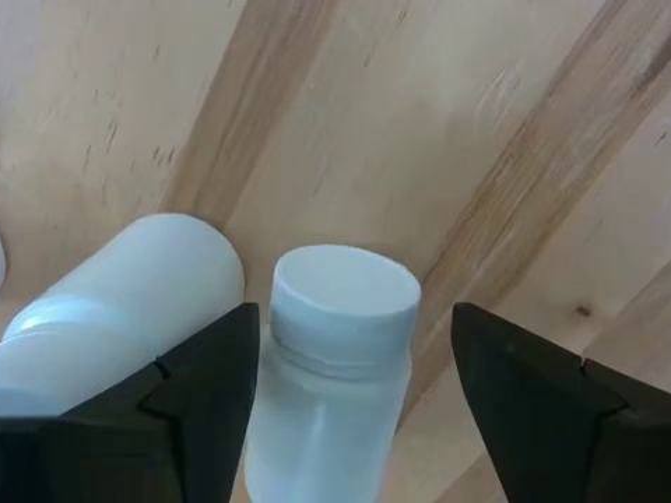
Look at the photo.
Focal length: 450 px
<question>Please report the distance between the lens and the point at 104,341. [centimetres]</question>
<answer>8.1</answer>
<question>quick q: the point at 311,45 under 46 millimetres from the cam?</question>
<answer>No</answer>
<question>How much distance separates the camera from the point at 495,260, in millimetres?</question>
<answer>130</answer>
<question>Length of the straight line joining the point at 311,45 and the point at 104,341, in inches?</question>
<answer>3.2</answer>
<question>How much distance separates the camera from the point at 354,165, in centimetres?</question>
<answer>12.1</answer>
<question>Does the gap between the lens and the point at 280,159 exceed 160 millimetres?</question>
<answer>No</answer>
